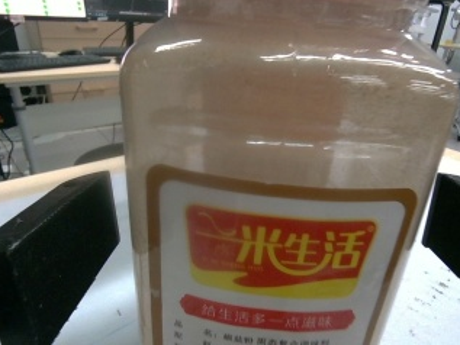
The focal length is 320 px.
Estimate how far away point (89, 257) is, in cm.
8.0
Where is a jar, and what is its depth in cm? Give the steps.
Position in the image: (279, 177)
Edges: (126, 171), (436, 171)
Apparent size = 436 - 126 = 310 px
True size: about 5.3 cm
Distance = focal length * true size / apparent size = 320 * 5.3 / 310 = 5.5 cm
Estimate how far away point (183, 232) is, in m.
0.067
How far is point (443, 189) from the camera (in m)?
0.088
